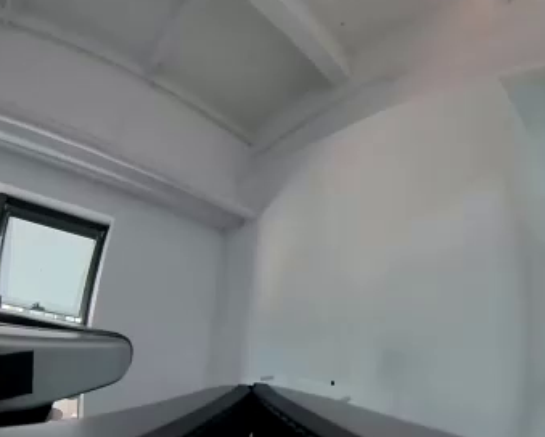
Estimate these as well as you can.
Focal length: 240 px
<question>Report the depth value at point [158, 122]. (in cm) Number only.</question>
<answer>212.7</answer>
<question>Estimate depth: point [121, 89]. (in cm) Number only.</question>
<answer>194.3</answer>
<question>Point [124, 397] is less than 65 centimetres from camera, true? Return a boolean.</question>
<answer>false</answer>
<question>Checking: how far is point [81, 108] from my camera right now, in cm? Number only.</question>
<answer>166.0</answer>
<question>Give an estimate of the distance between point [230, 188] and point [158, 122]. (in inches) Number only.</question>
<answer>37.0</answer>
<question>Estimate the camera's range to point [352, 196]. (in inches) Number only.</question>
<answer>58.5</answer>
